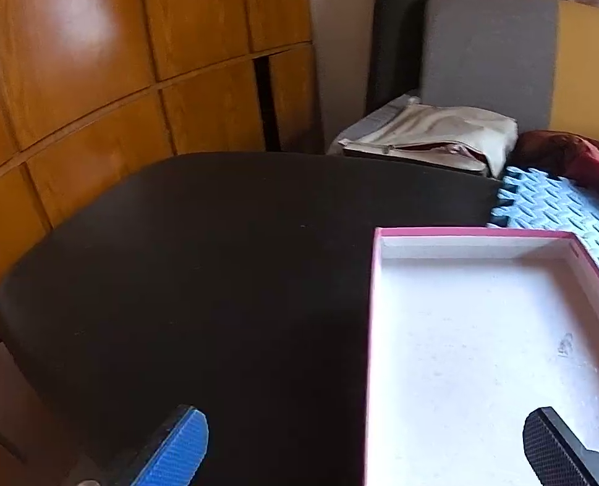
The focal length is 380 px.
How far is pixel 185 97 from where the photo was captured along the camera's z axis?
937 mm

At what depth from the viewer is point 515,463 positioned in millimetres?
158

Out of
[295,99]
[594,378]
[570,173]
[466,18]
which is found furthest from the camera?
[295,99]

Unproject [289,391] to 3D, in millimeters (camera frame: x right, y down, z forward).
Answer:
(-9, 105, 256)

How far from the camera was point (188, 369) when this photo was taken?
0.292 m

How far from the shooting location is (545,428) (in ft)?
0.246

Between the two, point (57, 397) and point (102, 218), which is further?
point (102, 218)

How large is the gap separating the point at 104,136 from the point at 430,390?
2.720 ft

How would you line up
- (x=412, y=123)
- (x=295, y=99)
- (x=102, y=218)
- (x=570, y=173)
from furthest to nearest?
(x=295, y=99)
(x=412, y=123)
(x=102, y=218)
(x=570, y=173)

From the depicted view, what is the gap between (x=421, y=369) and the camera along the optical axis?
22.8cm

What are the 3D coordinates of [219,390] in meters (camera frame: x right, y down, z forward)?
(-0.063, 0.109, 0.268)

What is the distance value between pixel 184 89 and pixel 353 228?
74.2cm

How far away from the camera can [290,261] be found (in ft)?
1.287

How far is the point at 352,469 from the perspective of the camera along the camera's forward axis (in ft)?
0.642

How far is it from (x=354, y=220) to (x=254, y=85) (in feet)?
2.922

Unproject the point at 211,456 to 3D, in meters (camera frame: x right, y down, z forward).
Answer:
(-0.064, 0.138, 0.220)

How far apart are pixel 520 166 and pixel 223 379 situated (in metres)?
0.713

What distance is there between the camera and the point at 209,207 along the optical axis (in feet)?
1.794

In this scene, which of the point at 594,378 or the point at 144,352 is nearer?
the point at 594,378

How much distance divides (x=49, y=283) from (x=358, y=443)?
0.486 metres

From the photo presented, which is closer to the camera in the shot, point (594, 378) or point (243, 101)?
point (594, 378)

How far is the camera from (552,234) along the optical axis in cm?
28.7

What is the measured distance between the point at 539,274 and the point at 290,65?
1.221m
